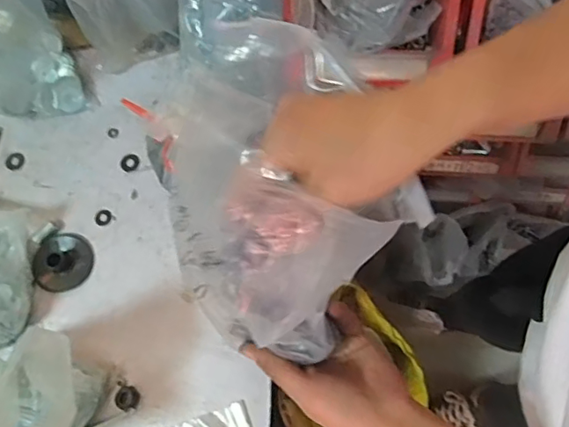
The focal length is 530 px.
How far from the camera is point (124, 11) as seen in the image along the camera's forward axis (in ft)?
2.269

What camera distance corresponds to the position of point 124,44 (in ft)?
2.456

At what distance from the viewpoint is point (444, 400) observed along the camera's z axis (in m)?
1.358

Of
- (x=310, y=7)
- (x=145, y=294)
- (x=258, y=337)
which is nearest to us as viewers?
(x=258, y=337)

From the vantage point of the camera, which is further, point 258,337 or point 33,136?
point 33,136

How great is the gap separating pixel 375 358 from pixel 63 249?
1.473 feet

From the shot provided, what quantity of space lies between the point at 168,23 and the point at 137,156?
0.608 ft

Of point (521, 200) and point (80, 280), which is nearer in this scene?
point (80, 280)

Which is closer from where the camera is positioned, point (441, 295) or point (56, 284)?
point (56, 284)

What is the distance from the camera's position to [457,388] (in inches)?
55.26

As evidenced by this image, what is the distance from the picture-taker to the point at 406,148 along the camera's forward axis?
0.301 m

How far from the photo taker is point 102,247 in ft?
2.348

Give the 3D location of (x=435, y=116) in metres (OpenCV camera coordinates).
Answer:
(0.085, -0.055, 0.291)

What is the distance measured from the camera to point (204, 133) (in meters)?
0.554

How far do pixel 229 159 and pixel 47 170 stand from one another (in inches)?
12.97

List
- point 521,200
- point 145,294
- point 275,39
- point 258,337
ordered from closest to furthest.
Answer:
point 275,39 < point 258,337 < point 145,294 < point 521,200

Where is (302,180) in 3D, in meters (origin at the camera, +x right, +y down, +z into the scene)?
(0.010, -0.019, 0.308)

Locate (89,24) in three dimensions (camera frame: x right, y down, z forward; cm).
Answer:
(-26.0, -25.4, 71.4)

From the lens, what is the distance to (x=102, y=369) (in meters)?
0.677

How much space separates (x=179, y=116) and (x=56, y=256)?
0.938 ft

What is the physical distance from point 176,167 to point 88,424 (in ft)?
1.117

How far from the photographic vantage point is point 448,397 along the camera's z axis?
1361 mm

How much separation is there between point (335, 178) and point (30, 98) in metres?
0.611
